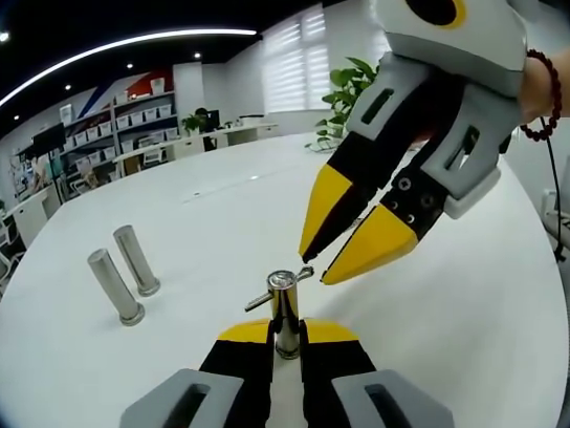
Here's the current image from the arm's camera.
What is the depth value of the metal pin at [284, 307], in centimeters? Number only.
10.0
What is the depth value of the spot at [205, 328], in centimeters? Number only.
13.7
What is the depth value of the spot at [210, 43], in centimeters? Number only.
380.4
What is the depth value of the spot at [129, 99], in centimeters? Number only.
358.0
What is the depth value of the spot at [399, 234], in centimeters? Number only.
7.8
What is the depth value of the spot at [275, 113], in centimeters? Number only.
390.8
